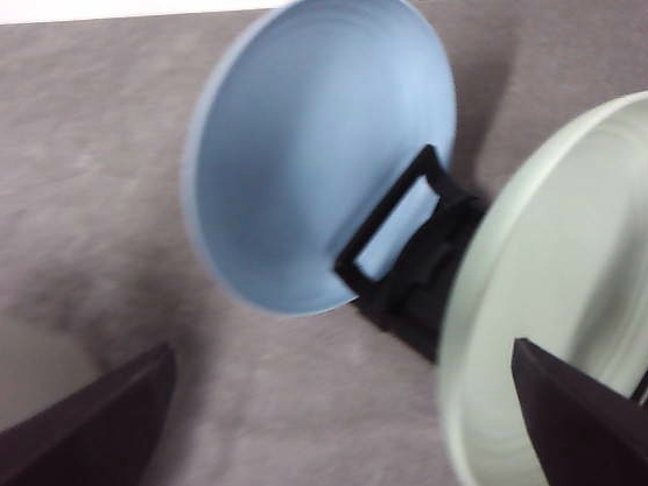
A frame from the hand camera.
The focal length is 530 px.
Distance (the green plate at x=579, y=302, point x=526, y=121) - 0.186 m
point x=335, y=353 to point x=378, y=398 dist - 0.045 m
point x=526, y=121 compared to the green plate at x=579, y=302, nearer - the green plate at x=579, y=302
depth diff point x=335, y=353 - point x=634, y=364 - 0.097 m
point x=378, y=398 distance from lens - 0.361 m
point x=347, y=49 z-depth - 0.311 m
